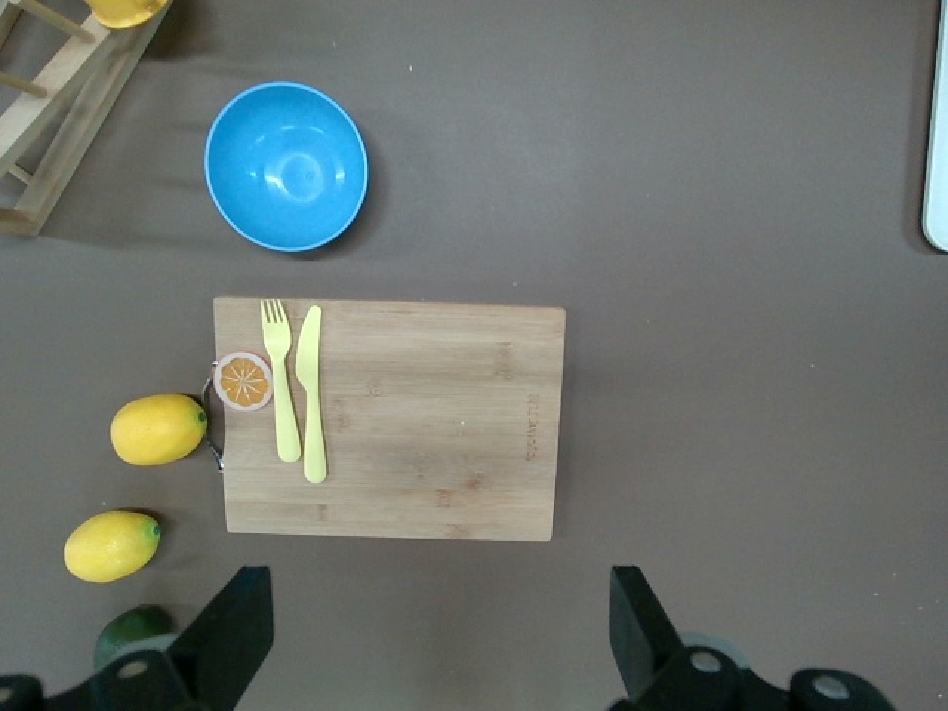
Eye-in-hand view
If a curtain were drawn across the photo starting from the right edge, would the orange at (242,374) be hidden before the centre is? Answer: no
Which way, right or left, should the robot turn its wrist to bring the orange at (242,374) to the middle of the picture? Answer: left
